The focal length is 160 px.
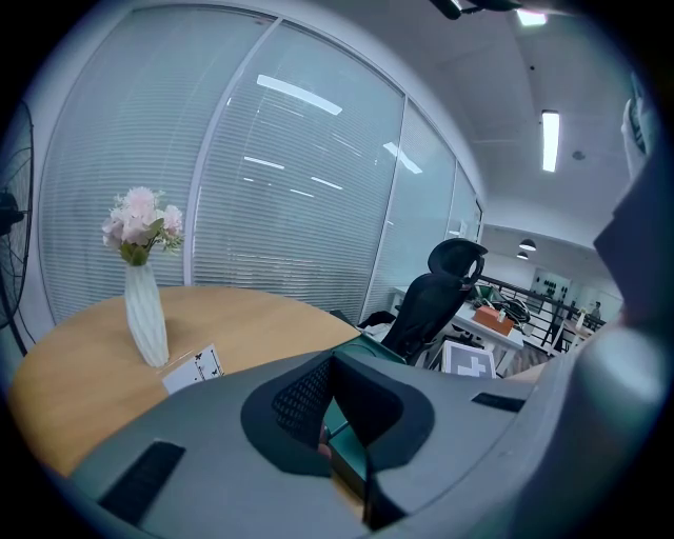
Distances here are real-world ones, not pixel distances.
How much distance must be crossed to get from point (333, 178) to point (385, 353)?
0.86 metres

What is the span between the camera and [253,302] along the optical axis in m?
0.60

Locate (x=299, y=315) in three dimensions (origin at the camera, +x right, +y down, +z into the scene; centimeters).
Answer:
(-14.7, 17.6, 59.2)

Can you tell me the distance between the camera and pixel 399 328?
1.989 ft

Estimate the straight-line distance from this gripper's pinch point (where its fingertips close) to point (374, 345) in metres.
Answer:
0.31

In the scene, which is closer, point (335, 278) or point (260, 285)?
point (260, 285)

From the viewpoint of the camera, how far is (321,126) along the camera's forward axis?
26.98 inches

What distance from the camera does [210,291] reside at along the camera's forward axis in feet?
1.90

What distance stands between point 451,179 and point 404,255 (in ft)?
4.13

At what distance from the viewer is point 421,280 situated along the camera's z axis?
0.51m

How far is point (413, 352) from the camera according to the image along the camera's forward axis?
689 millimetres

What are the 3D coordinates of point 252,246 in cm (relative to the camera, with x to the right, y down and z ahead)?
(-40.5, -10.9, 69.7)

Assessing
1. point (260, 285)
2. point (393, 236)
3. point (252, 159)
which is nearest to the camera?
point (252, 159)

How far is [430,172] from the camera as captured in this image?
4.161ft

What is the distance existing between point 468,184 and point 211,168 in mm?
3062

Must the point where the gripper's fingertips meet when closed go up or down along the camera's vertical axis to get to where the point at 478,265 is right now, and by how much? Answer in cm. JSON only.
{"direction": "up", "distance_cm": 6.9}

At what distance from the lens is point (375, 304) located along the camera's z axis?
1.31m

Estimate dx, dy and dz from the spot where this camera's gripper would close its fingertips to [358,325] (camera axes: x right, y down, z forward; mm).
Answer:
(145, 358, 1011)

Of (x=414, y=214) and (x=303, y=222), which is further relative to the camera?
(x=414, y=214)

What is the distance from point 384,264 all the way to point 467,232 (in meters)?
2.18

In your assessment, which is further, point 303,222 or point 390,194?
point 390,194

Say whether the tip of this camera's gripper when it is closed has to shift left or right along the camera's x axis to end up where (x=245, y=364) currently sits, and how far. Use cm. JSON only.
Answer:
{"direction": "left", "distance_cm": 21.8}

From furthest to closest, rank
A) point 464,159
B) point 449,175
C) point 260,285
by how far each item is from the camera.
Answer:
point 464,159 → point 449,175 → point 260,285

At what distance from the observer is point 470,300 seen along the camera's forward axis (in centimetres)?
119.3

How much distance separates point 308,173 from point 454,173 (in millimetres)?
1964

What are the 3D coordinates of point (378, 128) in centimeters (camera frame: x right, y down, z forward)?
(27.9, -96.4, 85.8)

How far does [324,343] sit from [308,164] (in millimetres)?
816
